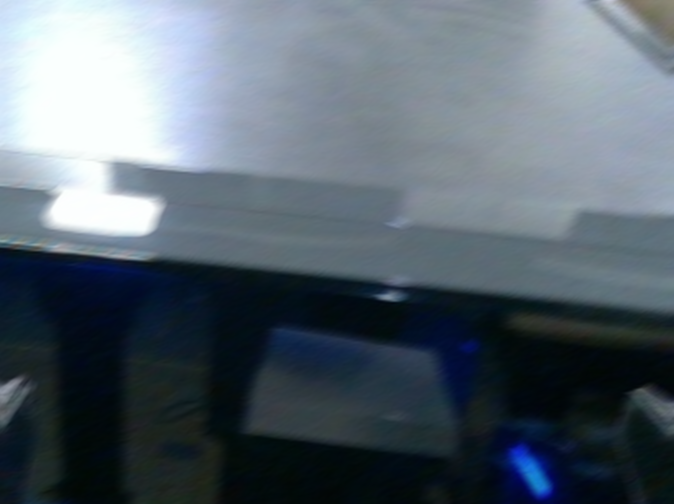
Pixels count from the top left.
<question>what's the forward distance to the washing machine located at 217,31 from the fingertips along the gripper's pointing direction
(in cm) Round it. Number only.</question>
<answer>31</answer>
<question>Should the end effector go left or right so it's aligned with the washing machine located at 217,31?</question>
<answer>left</answer>
